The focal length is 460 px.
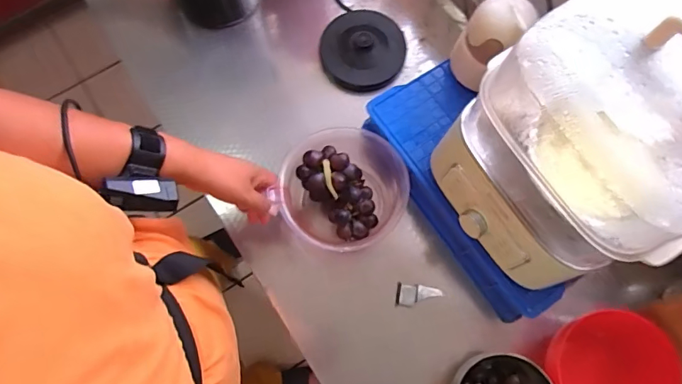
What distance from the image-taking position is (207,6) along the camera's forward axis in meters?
0.92

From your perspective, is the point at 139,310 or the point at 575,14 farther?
the point at 575,14

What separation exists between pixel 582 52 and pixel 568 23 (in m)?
0.03

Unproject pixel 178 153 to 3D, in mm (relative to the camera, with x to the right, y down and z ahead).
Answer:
(-173, -41, 491)

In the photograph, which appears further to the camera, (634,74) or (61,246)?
(634,74)

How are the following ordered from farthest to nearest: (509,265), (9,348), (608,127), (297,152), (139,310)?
(297,152), (509,265), (608,127), (139,310), (9,348)

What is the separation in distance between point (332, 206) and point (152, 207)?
252 mm

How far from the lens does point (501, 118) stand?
0.43m

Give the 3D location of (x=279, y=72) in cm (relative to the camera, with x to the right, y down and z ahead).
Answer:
(-10.6, -20.6, 78.9)

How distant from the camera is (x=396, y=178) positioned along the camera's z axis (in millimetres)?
606

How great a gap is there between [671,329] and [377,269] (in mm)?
388

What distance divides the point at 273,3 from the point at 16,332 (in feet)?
2.31

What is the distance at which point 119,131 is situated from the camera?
455 mm

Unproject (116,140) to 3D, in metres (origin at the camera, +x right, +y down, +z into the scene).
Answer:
(-0.219, -0.051, 0.450)

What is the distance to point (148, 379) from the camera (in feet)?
0.98

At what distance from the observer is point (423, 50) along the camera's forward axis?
0.77 meters

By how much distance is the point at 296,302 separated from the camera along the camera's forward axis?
0.78m

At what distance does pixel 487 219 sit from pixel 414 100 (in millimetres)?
209

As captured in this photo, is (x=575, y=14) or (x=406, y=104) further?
(x=406, y=104)

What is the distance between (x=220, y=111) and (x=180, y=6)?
0.912 feet

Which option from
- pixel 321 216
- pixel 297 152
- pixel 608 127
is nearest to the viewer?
pixel 608 127

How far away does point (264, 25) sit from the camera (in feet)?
2.53

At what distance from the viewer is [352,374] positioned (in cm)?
75.7
